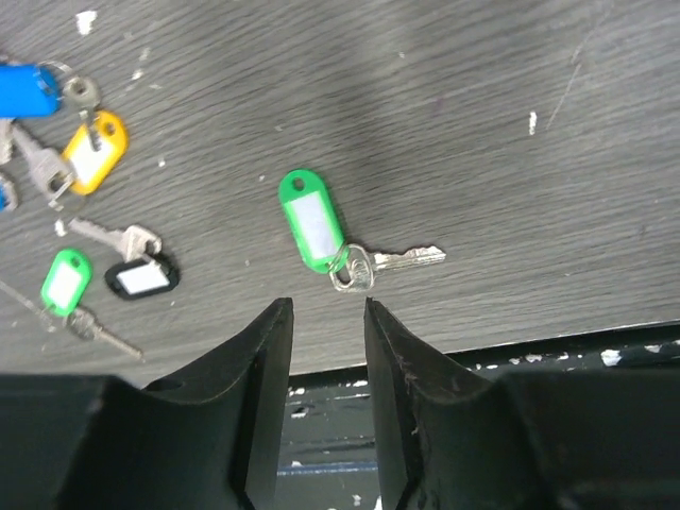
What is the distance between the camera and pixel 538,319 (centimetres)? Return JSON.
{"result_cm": 18.3}

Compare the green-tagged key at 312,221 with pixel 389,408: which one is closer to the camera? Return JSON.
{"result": "pixel 389,408"}

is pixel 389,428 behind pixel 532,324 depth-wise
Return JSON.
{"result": false}

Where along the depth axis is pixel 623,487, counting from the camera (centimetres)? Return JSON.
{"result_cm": 2.9}

